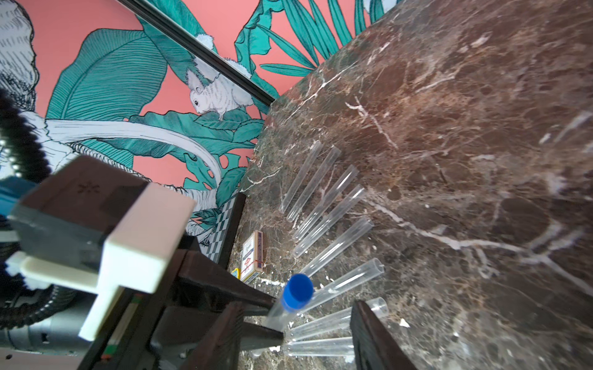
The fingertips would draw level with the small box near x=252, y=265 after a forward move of 9.3 in.
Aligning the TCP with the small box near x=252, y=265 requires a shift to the left.
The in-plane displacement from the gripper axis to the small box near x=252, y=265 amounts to 3.3 in left and 8.5 in down.
